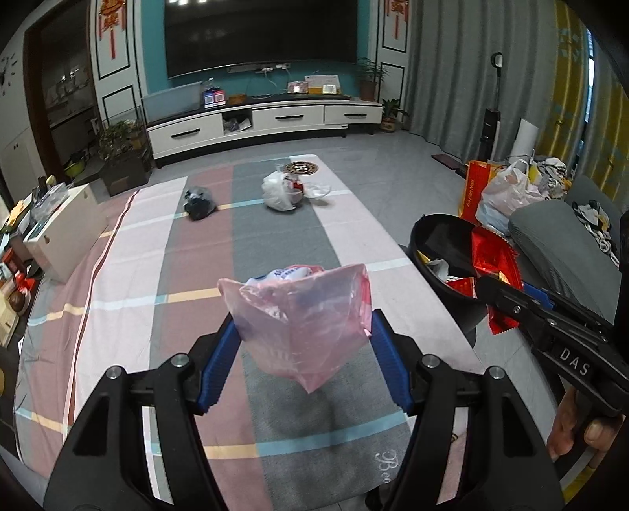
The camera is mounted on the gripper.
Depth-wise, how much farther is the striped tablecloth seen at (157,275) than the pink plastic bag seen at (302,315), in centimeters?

23.9 cm.

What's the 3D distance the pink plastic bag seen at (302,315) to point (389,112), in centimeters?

271.3 cm.

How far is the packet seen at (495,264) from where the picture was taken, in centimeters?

13.6 cm.

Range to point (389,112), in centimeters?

214.9 cm.

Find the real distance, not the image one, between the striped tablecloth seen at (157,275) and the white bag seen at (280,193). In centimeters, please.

25.1 cm.

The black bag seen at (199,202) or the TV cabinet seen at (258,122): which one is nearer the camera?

The black bag.

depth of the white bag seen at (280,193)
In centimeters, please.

41.3 cm.

